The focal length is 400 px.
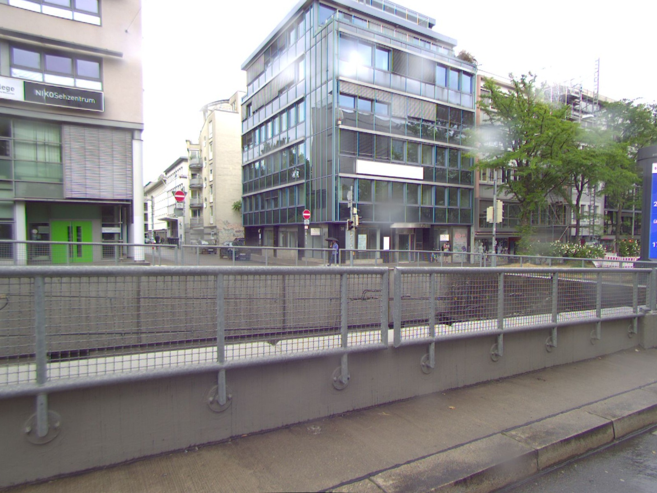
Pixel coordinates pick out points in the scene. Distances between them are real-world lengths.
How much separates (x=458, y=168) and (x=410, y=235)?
277 inches

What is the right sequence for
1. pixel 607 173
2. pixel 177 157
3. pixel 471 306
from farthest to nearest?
pixel 177 157
pixel 607 173
pixel 471 306

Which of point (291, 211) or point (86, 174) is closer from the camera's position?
point (86, 174)

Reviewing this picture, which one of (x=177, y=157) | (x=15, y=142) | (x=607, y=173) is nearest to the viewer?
(x=15, y=142)

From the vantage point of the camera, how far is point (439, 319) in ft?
52.2

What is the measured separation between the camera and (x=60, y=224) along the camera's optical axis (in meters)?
20.1

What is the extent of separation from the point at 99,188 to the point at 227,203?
33743 mm

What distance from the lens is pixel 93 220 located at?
20866 mm

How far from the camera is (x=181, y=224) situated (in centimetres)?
7142

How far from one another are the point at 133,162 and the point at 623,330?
20.8 metres

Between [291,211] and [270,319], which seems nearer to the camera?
[270,319]

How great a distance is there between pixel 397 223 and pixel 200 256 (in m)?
21.4

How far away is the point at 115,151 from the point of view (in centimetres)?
2002

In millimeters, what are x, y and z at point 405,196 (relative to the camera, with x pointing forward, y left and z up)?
(38514, -7287, 4505)

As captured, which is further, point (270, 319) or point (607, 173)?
point (607, 173)

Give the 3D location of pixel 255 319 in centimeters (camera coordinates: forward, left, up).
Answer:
(1135, 207, -197)

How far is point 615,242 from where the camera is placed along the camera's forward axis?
42.5m

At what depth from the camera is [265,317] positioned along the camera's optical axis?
11.5 metres

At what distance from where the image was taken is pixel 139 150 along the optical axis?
20449 mm

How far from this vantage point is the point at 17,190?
1807 cm

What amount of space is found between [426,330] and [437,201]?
2539cm

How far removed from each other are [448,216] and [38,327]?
30.0m

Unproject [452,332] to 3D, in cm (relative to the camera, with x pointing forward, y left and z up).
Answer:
(1599, -484, -326)
